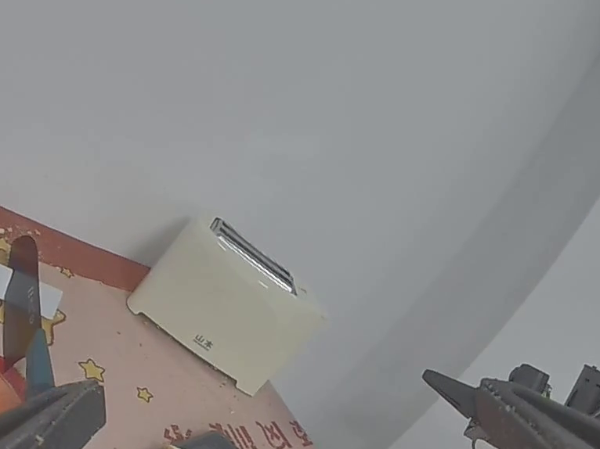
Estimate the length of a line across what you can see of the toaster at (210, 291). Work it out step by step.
Physical span ≈ 23.0 cm
Endpoints: (163, 254), (293, 356)
Span in the image = √((293 − 163)² + (356 − 254)²) = 165 px
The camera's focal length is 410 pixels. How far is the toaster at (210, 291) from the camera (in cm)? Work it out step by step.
Distance = focal length × physical span ÷ span in the image = 410 × 23.0 ÷ 165 = 57.2 cm
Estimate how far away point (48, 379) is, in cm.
26.9
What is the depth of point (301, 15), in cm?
58.8
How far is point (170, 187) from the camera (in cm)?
62.0
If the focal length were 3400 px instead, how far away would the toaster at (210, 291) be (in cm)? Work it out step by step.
Distance = focal length × physical span ÷ span in the image = 3400 × 23.0 ÷ 165 = 473.9 cm
